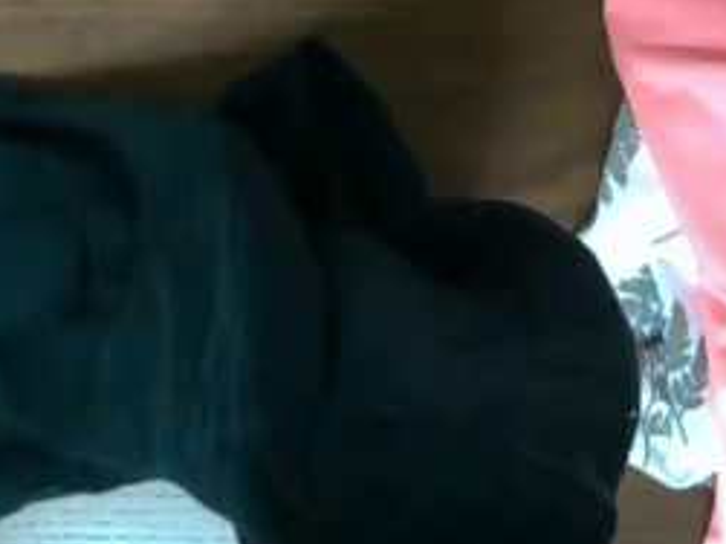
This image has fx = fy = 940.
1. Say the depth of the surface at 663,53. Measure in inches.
Around 12.5 in.
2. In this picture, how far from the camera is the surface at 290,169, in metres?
The camera is 0.310 m from the surface at 290,169.
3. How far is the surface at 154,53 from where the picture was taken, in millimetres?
About 344 mm from the camera.
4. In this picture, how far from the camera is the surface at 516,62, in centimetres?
Its depth is about 34.4 cm.
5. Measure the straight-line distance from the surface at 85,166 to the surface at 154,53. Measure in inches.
Best guess: 2.1 in.
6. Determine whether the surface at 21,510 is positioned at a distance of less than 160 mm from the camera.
No
